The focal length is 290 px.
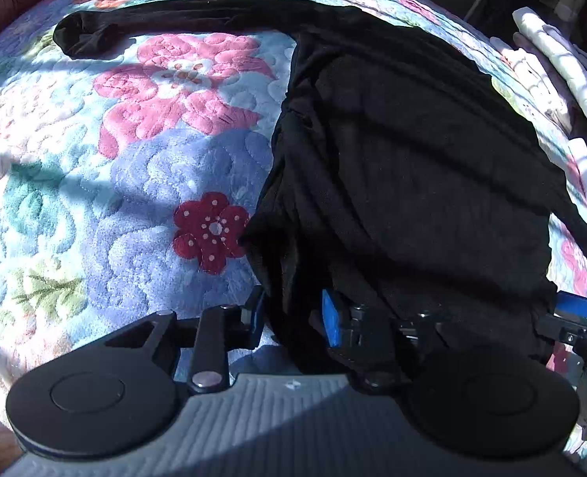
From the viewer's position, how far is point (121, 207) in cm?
15.4

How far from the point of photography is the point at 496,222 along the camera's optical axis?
0.770 feet

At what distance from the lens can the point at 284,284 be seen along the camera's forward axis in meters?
0.15

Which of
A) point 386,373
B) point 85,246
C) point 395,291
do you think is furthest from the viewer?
point 395,291

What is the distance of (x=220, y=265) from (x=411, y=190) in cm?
15.3

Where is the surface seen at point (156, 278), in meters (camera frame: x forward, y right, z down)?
(0.145, -0.074, 0.022)

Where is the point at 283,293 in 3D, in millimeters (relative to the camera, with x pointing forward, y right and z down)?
(144, -5, 27)

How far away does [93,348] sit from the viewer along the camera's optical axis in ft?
0.21

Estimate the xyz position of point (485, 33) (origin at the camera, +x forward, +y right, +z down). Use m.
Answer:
(0.834, 0.850, -0.884)

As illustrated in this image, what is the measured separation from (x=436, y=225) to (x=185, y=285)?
18.2 centimetres

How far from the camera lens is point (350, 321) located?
0.338 feet

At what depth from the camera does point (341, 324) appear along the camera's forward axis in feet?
0.33

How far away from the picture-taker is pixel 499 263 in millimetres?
215

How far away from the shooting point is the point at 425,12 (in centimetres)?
50.6

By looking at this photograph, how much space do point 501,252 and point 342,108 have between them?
195mm

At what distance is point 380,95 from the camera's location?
9.91 inches

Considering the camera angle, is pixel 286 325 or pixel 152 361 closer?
pixel 152 361

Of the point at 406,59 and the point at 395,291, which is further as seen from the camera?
the point at 406,59

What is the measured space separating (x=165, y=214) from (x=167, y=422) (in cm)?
13.6

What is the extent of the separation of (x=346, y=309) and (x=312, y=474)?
77 mm

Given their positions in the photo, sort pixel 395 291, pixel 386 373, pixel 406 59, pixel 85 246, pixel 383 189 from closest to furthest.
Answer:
pixel 386 373 → pixel 85 246 → pixel 395 291 → pixel 383 189 → pixel 406 59

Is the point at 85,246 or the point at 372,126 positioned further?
the point at 372,126

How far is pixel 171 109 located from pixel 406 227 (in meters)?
0.19
